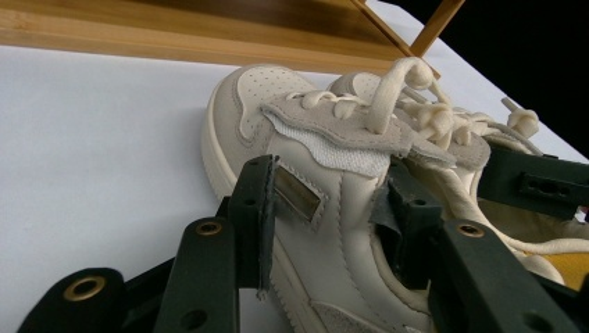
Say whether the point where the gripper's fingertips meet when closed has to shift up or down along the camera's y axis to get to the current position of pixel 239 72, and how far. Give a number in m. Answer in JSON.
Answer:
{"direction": "up", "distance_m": 0.056}

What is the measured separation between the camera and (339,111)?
0.353 ft

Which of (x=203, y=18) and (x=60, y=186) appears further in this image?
(x=203, y=18)

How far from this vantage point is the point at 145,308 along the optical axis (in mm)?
64

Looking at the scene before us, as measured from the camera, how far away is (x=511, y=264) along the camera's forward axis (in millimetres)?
59

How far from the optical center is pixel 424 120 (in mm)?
127

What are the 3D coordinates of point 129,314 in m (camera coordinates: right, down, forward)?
(-0.034, 0.030, 0.062)

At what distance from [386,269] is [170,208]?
0.335 ft

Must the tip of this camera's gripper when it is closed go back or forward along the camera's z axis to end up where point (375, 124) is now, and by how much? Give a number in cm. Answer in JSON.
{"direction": "back", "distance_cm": 1.8}

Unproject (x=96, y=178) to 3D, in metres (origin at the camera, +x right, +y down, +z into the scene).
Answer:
(-0.090, 0.005, 0.136)

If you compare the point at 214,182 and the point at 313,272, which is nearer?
the point at 313,272

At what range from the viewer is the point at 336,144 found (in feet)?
0.311

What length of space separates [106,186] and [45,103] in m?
0.060

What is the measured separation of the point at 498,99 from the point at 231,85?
0.426 meters

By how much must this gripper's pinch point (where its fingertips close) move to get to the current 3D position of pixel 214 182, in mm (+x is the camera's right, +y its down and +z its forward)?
(-46, 0, 23)

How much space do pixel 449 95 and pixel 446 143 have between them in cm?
28.3

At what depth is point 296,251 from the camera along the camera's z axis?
9.5 cm

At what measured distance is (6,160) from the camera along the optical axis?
12.6 centimetres

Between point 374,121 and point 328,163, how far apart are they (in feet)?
0.066

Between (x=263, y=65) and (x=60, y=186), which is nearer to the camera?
(x=60, y=186)

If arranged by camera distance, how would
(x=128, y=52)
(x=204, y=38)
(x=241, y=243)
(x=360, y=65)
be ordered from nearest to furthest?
(x=241, y=243), (x=128, y=52), (x=204, y=38), (x=360, y=65)

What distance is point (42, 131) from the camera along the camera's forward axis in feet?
0.462

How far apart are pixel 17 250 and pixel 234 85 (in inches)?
4.19

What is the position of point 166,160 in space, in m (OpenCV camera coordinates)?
(-0.067, -0.003, 0.156)

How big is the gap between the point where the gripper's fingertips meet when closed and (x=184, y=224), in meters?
0.068

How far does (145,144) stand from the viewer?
157 mm

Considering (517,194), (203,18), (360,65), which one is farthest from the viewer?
(360,65)
